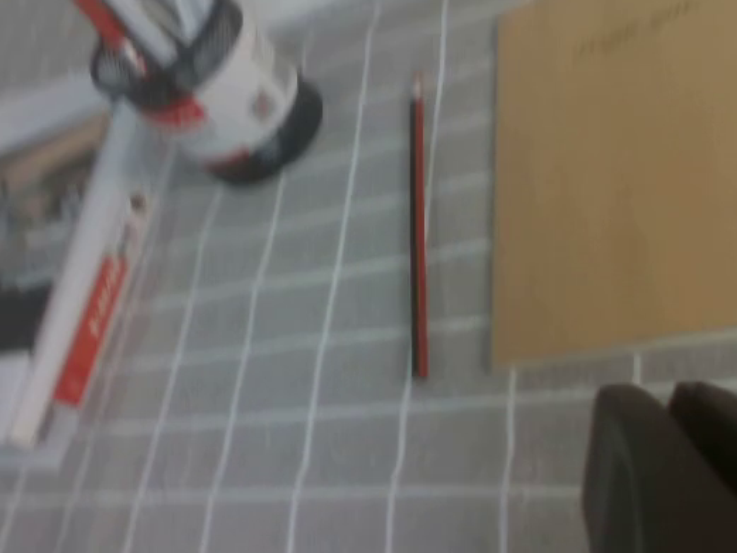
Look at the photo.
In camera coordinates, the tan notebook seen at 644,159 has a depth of thirty-six centimetres.
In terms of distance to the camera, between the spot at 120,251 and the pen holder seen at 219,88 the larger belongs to the spot at 120,251.
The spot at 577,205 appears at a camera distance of thirty-six centimetres.
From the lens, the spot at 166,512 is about forty-one centimetres away.
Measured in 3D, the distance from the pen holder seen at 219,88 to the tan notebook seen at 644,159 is twenty-one centimetres.
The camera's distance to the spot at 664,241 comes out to thirty-three centimetres.
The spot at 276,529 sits thirty-seven centimetres from the camera.
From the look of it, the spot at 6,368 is forty-seven centimetres from the camera.
